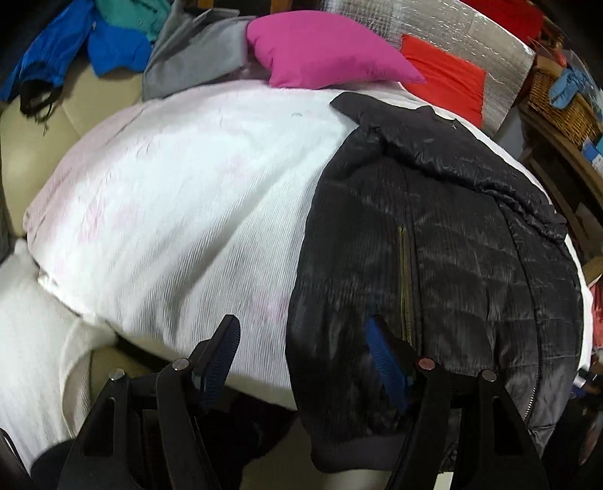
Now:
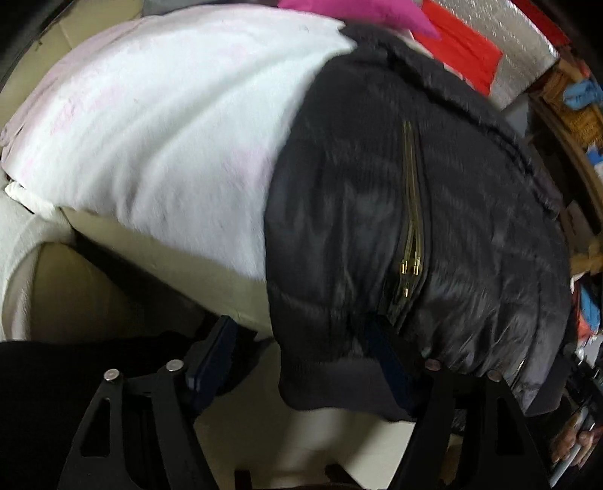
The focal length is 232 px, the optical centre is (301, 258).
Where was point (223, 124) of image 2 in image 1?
[240, 264]
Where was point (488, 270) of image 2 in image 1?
[480, 351]
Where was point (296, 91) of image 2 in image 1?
[299, 213]
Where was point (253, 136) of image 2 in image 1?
[267, 274]
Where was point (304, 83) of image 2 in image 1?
[305, 199]
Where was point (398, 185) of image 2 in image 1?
[392, 305]
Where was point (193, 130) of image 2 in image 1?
[215, 271]
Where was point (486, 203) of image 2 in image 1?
[481, 282]
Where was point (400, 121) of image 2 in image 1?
[395, 230]
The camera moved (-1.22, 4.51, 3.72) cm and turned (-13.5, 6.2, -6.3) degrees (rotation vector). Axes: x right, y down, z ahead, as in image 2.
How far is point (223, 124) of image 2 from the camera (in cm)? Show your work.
Same point in image 1: (240, 264)
Lens distortion: too large to triangulate
Depth by eye: about 12.6 cm
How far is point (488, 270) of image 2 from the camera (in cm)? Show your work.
Same point in image 1: (480, 351)
Lens distortion: too large to triangulate
Depth by eye: about 12.3 cm
